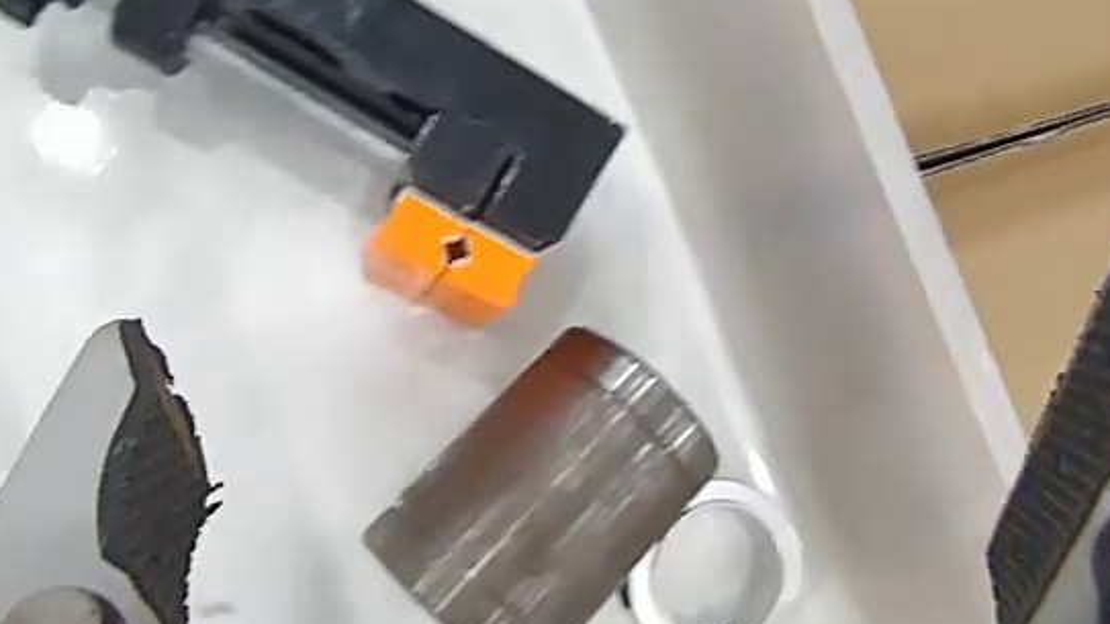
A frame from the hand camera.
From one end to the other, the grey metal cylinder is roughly 6.9 cm.
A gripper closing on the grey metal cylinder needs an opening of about 4.8 cm.
